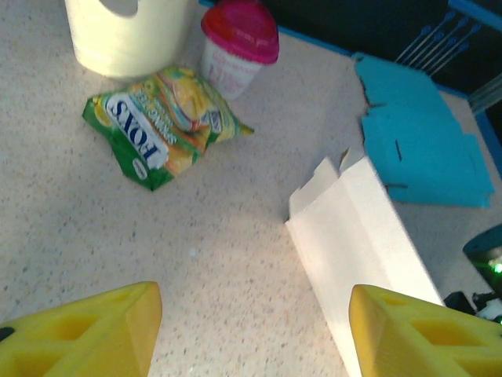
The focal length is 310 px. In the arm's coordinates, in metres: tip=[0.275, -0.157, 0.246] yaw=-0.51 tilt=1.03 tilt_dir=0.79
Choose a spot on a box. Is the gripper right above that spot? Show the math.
Box: pixel (357, 228)
Spot straight below the gripper: (153, 333)
Gap right in the image ≈ 0.140 m
Gap up in the image ≈ 0.080 m
Image right, in the arm's axes = (cos(yaw), sin(yaw)) = (cos(-0.51), sin(-0.51)) = (0.873, -0.488)
Image up, in the arm's axes = (-sin(yaw), cos(yaw)) = (0.488, 0.873)
Move = gap right × image right + gap up × image up = 0.140 × (0.873, -0.488) + 0.080 × (0.488, 0.873) = (0.161, 0.002) m
Goal = tip + move = (0.275, -0.157) + (0.161, 0.002) = (0.436, -0.155) m
Length of the move = √(0.161² + 0.002²) = 0.161 m
Lined up (within 0.02 m)? 0.161 ≥ 0.02, so no
